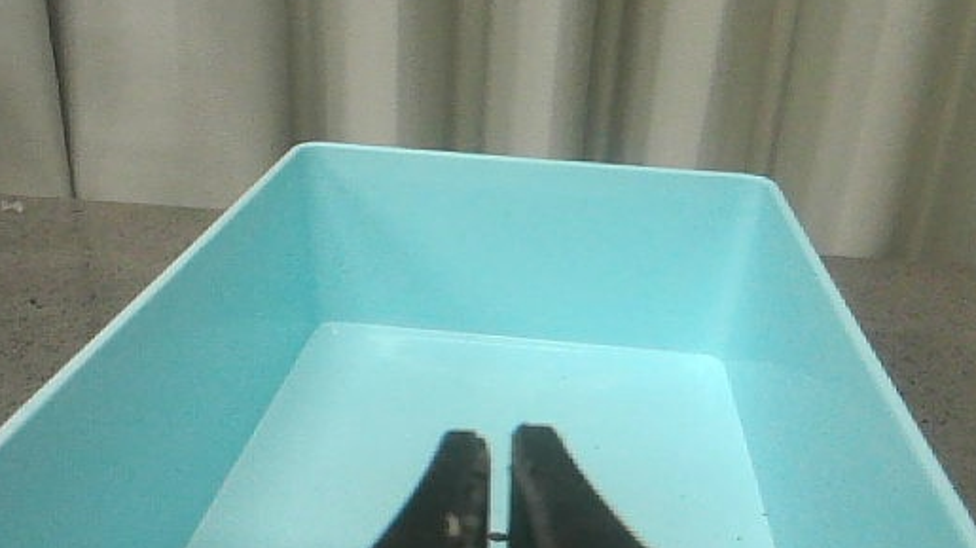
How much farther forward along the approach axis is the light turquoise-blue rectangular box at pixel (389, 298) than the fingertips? 14.0 inches
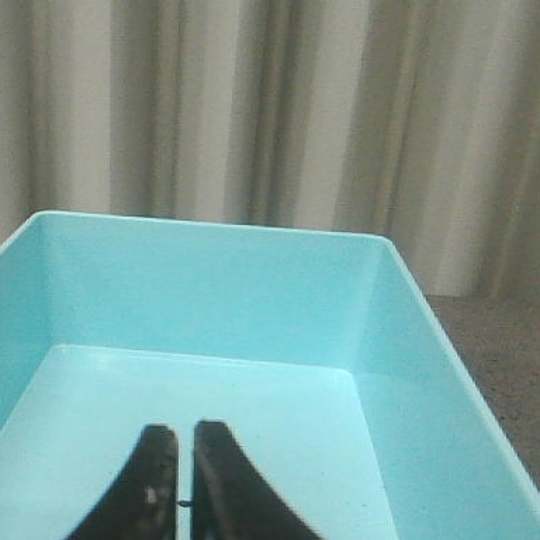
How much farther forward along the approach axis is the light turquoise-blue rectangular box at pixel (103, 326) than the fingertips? 14.0 inches
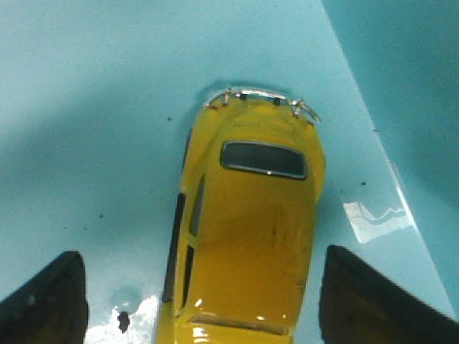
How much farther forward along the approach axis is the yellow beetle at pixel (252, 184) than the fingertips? 1.1 inches
